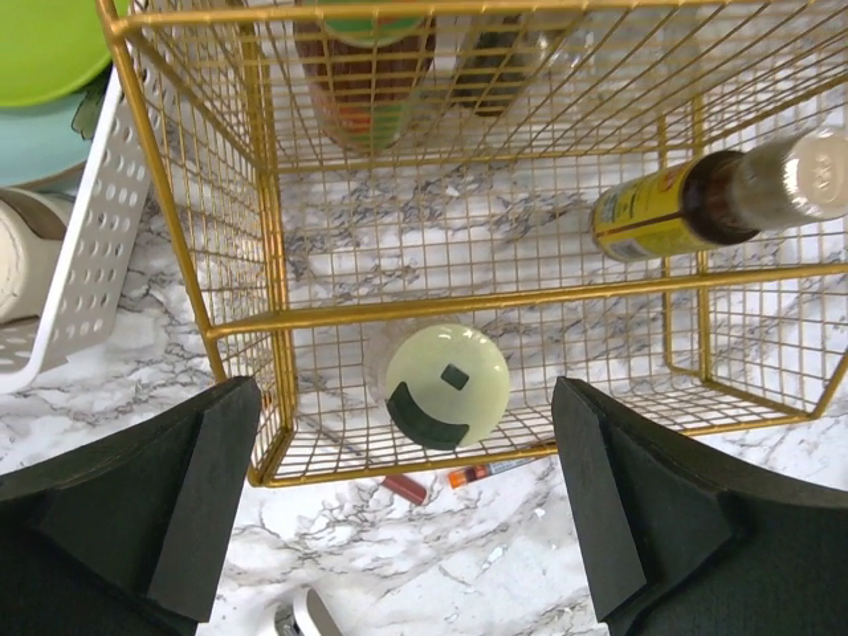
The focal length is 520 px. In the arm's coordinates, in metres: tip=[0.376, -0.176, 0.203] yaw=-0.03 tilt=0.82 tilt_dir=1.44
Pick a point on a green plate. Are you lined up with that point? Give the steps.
Green plate: pixel (54, 52)
Spot straight below the gripper: (397, 370)
Offset right in the image ≈ -0.180 m
Offset up in the image ≈ 0.160 m
Image right, in the arm's axes = (cos(yaw), sin(yaw)) = (cos(-0.03), sin(-0.03)) = (1.000, -0.030)
Image up, in the arm's axes = (-sin(yaw), cos(yaw)) = (0.030, 1.000)
Move = offset right · image right + offset up · image up = -0.180 · (1.000, -0.030) + 0.160 · (0.030, 1.000) = (-0.175, 0.165) m
Goal = tip + move = (0.376, -0.176) + (-0.175, 0.165) = (0.201, -0.011) m
Distance to move = √((-0.175)² + 0.165²) = 0.241 m
Lined up (within 0.02 m)? 0.241 ≥ 0.02, so no
